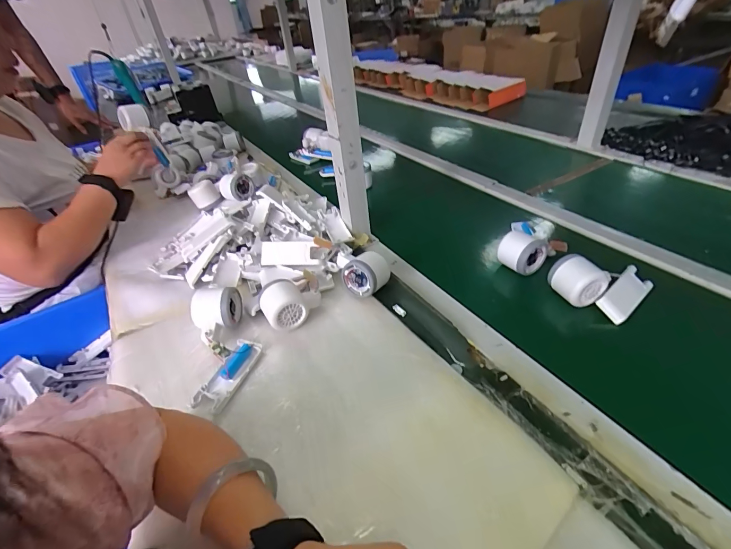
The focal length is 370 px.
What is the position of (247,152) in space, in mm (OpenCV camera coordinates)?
(-357, -371, 1109)

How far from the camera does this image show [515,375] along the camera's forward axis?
0.43 meters

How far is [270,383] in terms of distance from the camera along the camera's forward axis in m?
0.45

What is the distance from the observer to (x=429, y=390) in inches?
16.12

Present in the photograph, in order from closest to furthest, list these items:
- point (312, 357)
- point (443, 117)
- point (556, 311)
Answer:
1. point (312, 357)
2. point (556, 311)
3. point (443, 117)

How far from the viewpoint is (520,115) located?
55.93 inches

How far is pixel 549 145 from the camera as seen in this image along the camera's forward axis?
1.04 metres

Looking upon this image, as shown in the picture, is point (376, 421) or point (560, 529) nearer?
point (560, 529)

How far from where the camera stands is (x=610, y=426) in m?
0.37

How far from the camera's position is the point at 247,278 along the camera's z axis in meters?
0.60

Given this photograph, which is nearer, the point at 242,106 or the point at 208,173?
the point at 208,173

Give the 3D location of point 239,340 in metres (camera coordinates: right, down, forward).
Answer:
(-0.171, 0.090, 0.496)

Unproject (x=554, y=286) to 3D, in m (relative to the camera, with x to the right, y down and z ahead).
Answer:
(0.271, 0.018, 0.524)

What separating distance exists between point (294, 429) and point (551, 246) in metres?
0.50

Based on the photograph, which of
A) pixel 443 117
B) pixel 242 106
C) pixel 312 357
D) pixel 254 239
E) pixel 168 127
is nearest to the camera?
pixel 312 357

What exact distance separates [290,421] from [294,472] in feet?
0.18

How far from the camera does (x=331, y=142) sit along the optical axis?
1.06 meters

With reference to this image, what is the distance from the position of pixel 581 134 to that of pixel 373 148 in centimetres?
55.5

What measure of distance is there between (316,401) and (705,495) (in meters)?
0.37

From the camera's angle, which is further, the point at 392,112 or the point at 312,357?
the point at 392,112

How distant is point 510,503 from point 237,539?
0.23 metres

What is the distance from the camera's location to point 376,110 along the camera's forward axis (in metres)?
1.54

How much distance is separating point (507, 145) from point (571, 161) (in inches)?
7.90
